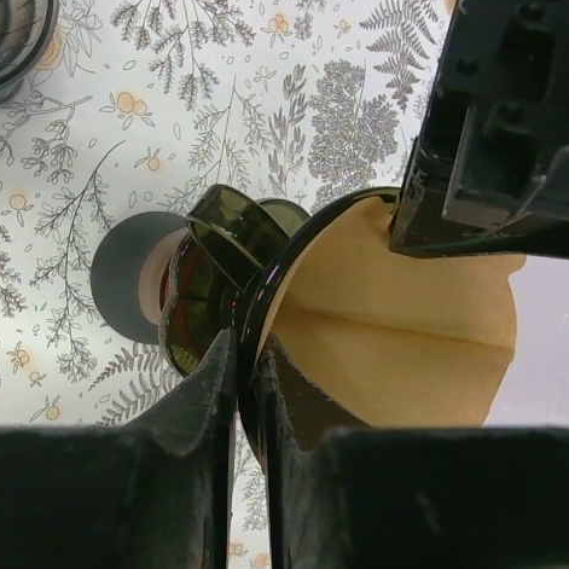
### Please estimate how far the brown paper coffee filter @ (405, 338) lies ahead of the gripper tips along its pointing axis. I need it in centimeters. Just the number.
1.7

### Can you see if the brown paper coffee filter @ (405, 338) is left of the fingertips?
No

